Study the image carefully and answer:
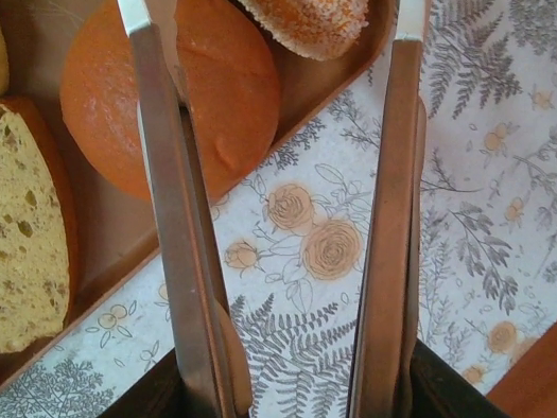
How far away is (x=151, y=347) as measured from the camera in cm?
23.9

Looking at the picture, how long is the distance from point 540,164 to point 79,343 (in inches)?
12.51

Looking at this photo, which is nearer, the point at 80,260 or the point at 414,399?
the point at 414,399

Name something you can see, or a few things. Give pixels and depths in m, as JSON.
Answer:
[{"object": "round bun", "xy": [225, 86], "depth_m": 0.164}]

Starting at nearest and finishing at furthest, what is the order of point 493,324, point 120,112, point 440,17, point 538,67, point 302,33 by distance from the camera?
point 120,112 → point 302,33 → point 440,17 → point 538,67 → point 493,324

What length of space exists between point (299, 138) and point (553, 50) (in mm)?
183

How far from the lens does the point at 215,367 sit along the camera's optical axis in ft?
0.24

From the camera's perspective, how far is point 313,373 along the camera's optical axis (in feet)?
0.91

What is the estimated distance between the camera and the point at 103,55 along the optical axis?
15.3 cm

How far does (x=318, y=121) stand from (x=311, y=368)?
6.36 inches

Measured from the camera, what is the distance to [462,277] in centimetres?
29.1

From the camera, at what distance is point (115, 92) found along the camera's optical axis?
153mm

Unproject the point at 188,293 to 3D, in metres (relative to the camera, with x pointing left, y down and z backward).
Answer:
(0.016, 0.015, -0.075)

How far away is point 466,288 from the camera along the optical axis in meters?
0.29

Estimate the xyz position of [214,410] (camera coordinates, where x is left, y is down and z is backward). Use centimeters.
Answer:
(1.1, 3.4, -7.0)

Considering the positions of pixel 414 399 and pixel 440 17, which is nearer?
pixel 414 399

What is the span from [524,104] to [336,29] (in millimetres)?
161

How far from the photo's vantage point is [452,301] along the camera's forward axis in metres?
0.29
